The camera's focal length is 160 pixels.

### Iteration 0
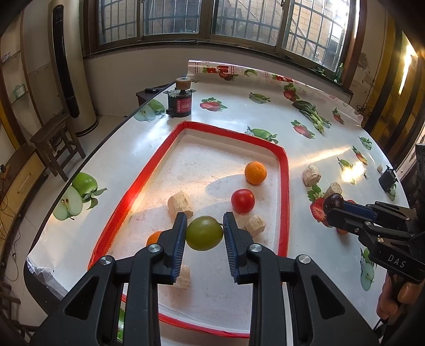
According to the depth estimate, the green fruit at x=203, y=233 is 11.1 cm from the camera.
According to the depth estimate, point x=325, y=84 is 94.0 cm from the camera.
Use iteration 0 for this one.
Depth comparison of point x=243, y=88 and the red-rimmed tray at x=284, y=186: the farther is point x=243, y=88.

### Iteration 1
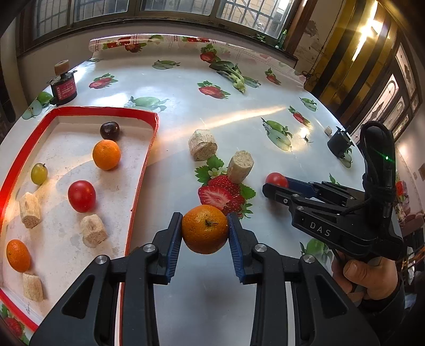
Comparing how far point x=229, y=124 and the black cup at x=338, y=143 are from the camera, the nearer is point x=229, y=124.
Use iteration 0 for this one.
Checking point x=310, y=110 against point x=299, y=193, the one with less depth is point x=299, y=193.
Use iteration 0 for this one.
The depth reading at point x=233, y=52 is 102.2 cm.
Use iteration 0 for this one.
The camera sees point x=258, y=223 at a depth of 18.4 cm.
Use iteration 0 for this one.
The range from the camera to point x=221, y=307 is 13.7 cm.
